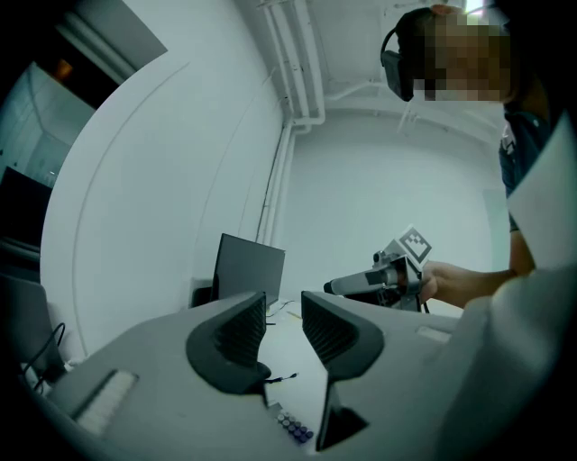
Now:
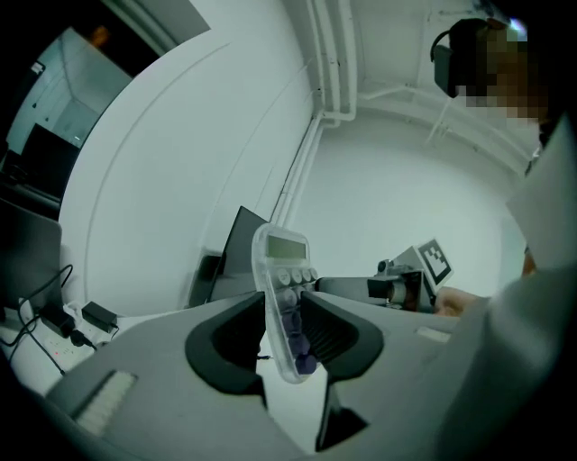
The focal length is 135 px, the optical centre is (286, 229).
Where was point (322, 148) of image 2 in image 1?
[297, 154]
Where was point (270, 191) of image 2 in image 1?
[252, 207]
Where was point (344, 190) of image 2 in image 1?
[325, 193]
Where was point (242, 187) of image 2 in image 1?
[223, 209]
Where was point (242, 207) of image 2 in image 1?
[224, 234]
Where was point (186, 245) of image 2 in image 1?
[174, 280]
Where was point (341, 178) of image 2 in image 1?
[320, 182]
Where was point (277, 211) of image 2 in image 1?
[262, 225]
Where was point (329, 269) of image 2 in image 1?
[324, 274]
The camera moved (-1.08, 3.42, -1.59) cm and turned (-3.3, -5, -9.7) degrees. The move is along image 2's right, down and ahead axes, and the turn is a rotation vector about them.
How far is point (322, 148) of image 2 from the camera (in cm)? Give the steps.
Match in image 1: (297, 154)
Lens distortion: too large to triangulate
Estimated depth ≈ 159.9 cm
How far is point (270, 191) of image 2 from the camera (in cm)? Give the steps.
Match in image 1: (252, 207)
Lens distortion: small
Corrected for the turn = (252, 207) rotated by (3.3, 5, 9.7) degrees = (269, 195)
Disparity in y = 195 − 191 = 4 px, too small to triangulate
Estimated depth ≈ 100.8 cm
